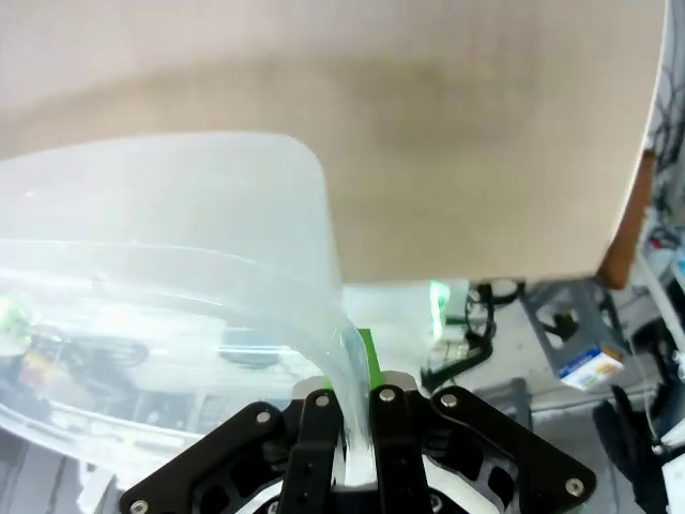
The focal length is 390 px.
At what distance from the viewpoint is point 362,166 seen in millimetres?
238

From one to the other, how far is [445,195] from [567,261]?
0.423 ft

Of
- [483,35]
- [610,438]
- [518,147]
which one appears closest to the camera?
[483,35]

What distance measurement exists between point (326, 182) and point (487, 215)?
113mm

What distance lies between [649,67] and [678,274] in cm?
184.7

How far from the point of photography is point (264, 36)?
0.181m

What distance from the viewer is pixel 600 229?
10.08 inches

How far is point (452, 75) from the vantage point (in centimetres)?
19.1

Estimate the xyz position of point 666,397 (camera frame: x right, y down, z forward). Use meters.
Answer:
(1.843, 0.757, 1.552)

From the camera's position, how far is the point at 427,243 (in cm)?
28.0

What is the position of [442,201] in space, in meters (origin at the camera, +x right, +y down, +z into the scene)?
(0.067, -0.042, 0.253)

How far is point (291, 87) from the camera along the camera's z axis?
0.203m

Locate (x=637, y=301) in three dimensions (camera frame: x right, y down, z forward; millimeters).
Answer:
(1474, 183, 1540)

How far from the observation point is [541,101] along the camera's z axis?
7.65 inches

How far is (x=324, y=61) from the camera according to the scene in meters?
0.191

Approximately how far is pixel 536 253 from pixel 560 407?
235.4cm

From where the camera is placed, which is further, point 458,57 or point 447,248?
point 447,248

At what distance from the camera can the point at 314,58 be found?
7.47 inches

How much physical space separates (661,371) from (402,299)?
2.268 m

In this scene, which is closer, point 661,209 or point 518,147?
point 518,147

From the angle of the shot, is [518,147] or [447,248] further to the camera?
[447,248]

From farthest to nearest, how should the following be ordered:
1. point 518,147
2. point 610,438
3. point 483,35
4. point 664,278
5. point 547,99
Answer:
point 610,438 → point 664,278 → point 518,147 → point 547,99 → point 483,35

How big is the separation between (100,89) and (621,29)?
0.323 meters
